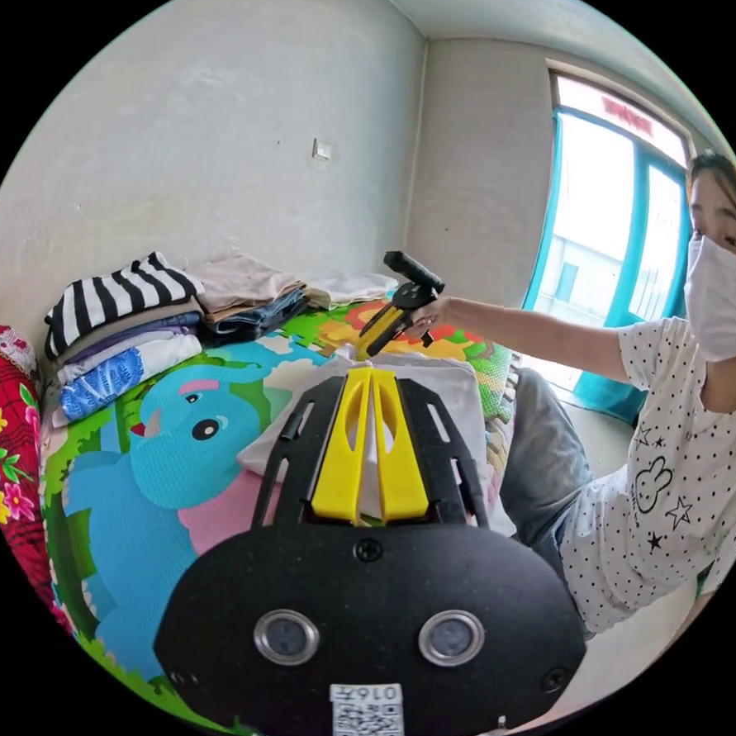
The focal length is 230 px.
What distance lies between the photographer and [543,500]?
46.6 centimetres

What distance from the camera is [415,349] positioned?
0.648 metres

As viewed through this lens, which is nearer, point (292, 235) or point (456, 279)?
point (292, 235)

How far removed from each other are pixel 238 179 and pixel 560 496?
154.2cm

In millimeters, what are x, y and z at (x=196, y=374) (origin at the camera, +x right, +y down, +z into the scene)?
(-422, 16, 484)

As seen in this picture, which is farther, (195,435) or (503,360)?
(503,360)

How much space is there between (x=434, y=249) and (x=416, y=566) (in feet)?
7.300

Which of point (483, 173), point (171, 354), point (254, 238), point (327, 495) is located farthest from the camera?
point (483, 173)

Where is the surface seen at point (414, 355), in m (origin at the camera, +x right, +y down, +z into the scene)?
(0.111, -0.030, 0.550)

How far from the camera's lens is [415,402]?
98mm

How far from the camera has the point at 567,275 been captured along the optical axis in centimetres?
145.6

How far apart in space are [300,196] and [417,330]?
1.030 meters

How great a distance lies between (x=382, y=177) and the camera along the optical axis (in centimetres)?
136.8

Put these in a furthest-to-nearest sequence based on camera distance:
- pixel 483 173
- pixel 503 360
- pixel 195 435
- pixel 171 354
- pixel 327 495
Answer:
pixel 483 173, pixel 503 360, pixel 171 354, pixel 195 435, pixel 327 495

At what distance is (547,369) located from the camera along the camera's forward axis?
1.825 metres

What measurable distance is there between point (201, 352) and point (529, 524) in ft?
3.449

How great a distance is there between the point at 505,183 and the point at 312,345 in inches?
78.67

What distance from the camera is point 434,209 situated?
5.653ft

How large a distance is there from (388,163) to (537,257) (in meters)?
1.370

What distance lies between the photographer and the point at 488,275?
1.721 meters

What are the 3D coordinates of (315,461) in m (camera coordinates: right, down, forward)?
(-0.018, 0.031, 0.074)

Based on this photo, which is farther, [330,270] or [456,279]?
[456,279]

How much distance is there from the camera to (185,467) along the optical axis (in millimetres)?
283
